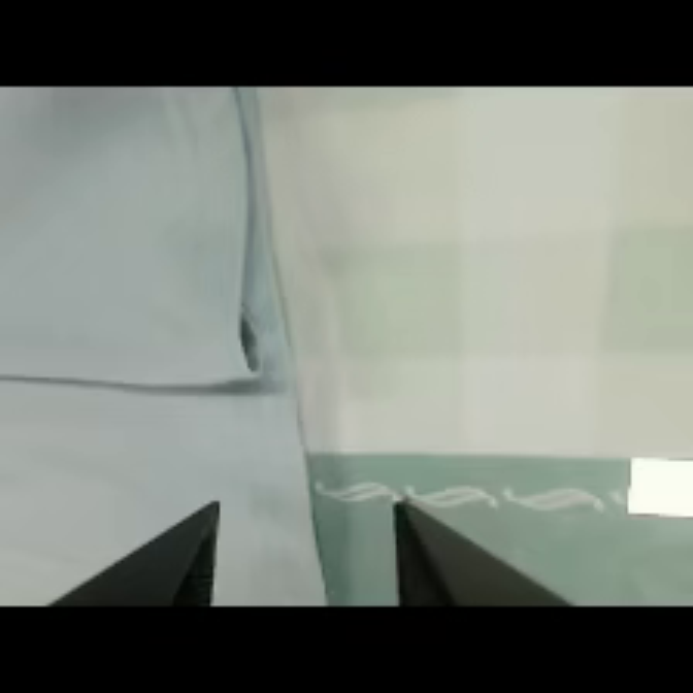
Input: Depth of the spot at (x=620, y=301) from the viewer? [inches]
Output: The spot at (x=620, y=301) sits about 8 inches away.
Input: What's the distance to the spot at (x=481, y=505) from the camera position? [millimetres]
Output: That's 268 millimetres.
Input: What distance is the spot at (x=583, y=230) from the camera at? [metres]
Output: 0.19 metres or so.
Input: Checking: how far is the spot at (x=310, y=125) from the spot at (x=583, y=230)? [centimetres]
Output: They're about 8 centimetres apart.
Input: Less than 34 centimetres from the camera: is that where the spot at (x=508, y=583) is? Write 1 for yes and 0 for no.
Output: 1
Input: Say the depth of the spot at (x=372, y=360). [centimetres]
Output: Its depth is about 24 centimetres.
